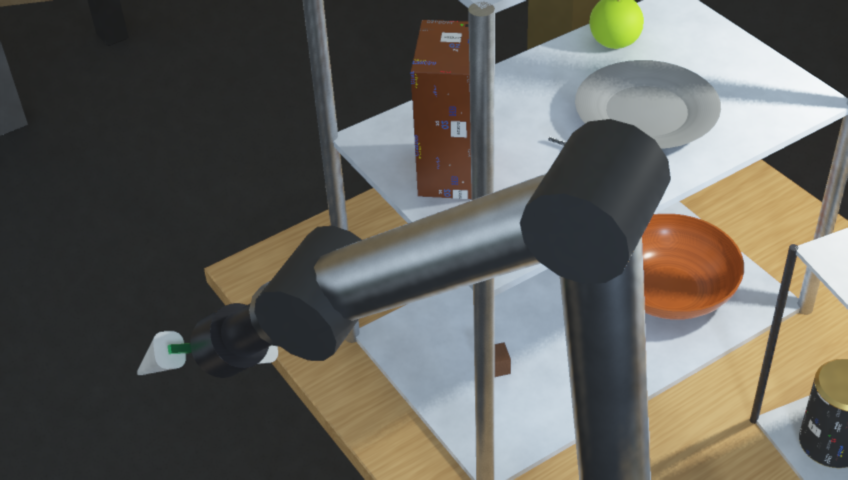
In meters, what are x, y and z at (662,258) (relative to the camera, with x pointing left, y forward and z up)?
(-0.314, 1.648, -0.024)

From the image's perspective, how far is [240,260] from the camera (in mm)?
1698

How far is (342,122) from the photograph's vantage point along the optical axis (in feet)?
10.677

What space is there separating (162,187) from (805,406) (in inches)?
78.06

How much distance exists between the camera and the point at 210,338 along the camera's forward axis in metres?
1.116

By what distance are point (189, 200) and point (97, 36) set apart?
799 millimetres

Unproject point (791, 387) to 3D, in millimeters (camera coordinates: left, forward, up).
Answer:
(-441, 1505, -177)

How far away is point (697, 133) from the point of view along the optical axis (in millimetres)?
1321

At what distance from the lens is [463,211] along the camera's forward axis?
88.7 cm

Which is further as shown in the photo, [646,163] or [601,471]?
[601,471]

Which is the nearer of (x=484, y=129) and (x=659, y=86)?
(x=484, y=129)

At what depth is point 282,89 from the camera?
3367 mm

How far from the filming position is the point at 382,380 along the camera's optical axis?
1.537 metres

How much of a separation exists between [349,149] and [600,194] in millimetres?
595

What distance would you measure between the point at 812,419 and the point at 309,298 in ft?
2.233

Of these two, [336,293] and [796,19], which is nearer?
[336,293]

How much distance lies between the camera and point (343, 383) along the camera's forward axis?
153.6cm
